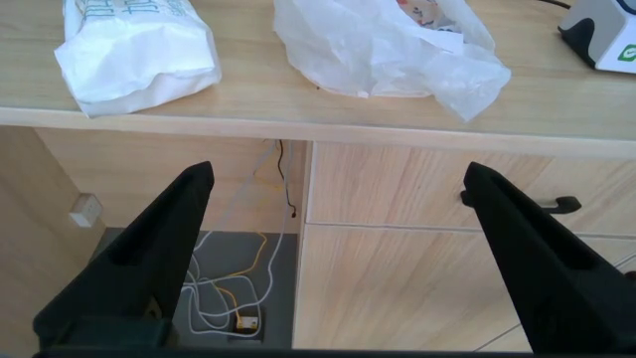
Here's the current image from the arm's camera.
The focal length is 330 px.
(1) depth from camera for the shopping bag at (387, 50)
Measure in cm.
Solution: about 22.9 cm
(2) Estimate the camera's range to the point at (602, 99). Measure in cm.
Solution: about 32.5 cm
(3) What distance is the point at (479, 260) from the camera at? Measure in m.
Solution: about 0.446 m
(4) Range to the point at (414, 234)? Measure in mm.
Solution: about 404 mm
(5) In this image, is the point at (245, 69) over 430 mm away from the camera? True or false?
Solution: false
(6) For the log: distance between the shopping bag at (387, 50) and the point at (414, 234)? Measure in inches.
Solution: about 9.6 in
